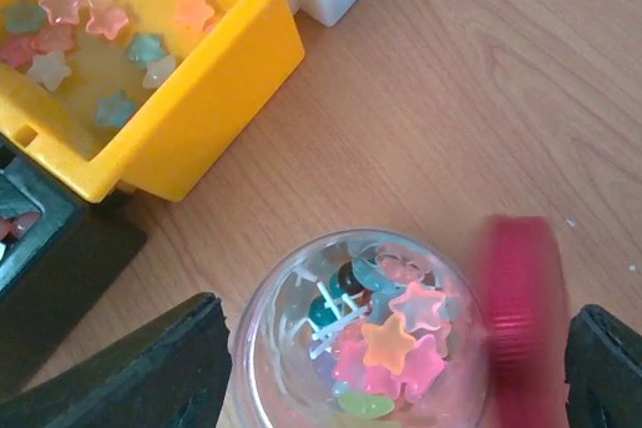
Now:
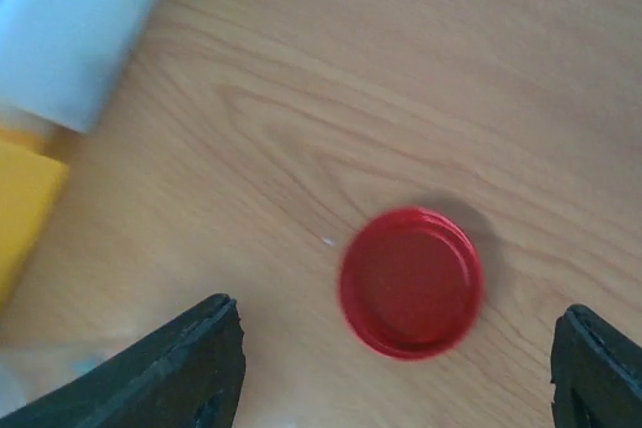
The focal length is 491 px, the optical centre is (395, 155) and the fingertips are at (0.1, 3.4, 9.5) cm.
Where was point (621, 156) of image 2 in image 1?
out of view
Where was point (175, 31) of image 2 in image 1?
out of view
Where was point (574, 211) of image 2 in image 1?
out of view
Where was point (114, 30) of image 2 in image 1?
out of view
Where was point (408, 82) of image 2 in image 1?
out of view
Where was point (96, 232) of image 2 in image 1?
[323, 131]
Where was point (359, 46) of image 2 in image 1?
[631, 46]
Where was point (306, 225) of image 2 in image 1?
[550, 199]
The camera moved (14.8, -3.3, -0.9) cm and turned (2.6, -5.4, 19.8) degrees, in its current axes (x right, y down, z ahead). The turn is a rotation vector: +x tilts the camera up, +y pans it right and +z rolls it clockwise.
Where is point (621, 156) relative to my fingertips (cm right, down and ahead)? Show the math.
Same point in image 1: out of view, so can't triangulate
Depth ≈ 22.4 cm
Right of the camera = (x - centre x) · depth / focal length = (621 - 395) · 22.4 / 491 = 10.3 cm
Down from the camera = (y - centre y) · depth / focal length = (156 - 155) · 22.4 / 491 = 0.0 cm
Offset = (right, down, depth) - fingertips = (10.3, 0.0, 22.4) - (0.1, 3.4, 9.5) = (10.2, -3.4, 12.9) cm
Would closing now pinch that exact spot? no
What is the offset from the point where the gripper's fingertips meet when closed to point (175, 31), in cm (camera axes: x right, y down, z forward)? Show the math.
Same point in image 1: out of view, so can't triangulate
Depth ≈ 29.3 cm
Right of the camera ≈ -13.3 cm
Down from the camera ≈ -7.4 cm
Offset = (right, down, depth) - fingertips = (-13.3, -7.4, 29.3) - (0.1, 3.4, 9.5) = (-13.4, -10.8, 19.8) cm
Would closing now pinch that exact spot? no
